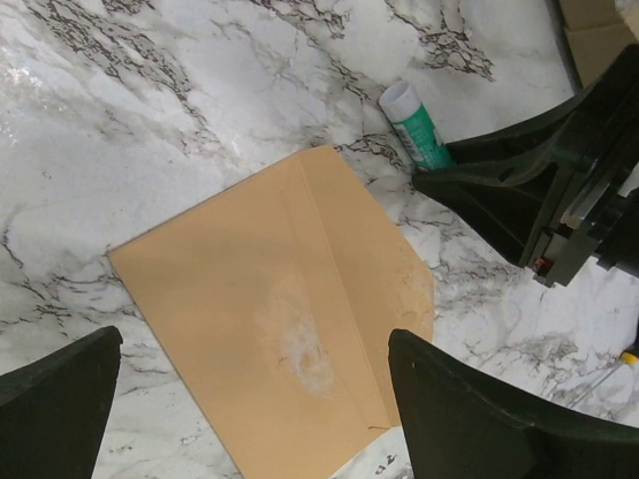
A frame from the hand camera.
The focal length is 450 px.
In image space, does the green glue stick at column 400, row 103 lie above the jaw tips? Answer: Yes.
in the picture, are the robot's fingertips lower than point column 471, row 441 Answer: No.
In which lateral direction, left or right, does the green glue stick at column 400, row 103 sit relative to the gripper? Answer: Right.
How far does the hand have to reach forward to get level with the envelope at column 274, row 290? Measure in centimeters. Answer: Approximately 7.9 centimeters.
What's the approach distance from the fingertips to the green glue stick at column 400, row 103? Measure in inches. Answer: Approximately 6.0 inches.
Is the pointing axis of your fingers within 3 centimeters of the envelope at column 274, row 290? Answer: No.
